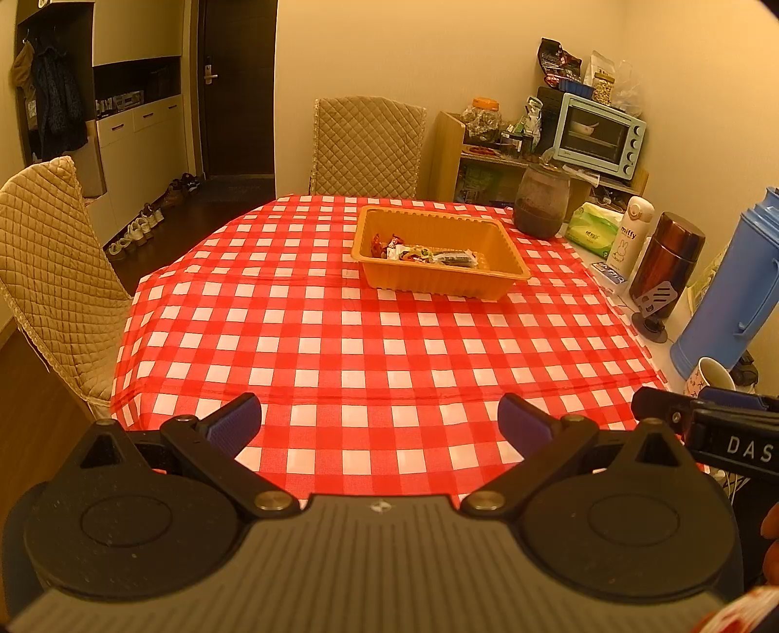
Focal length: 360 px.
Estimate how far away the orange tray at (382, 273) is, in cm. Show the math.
True size: about 27.1 cm
Edge pixels: (353, 244), (524, 262)
Size in the image = sqrt((524 - 353)^2 + (262 - 244)^2) = 172 px
Distance from the camera = focal length * true size / size in the image = 360 * 27.1 / 172 = 56.7 cm
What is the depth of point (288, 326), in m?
0.482
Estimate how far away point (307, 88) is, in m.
1.343
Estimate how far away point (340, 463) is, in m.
0.332
